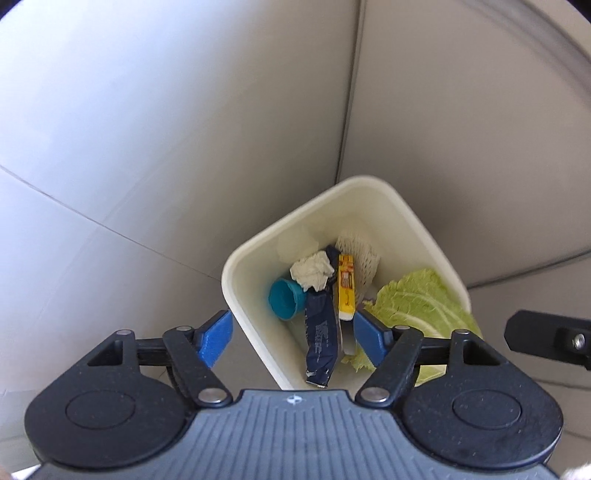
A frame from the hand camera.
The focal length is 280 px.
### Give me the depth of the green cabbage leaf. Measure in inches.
10.0 in

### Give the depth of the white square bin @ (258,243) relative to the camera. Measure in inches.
11.5 in

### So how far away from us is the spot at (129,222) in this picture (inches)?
8.0 in

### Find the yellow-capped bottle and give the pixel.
not in view

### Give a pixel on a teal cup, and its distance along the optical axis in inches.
(284,299), 14.8 in

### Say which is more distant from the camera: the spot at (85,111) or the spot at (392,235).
the spot at (392,235)

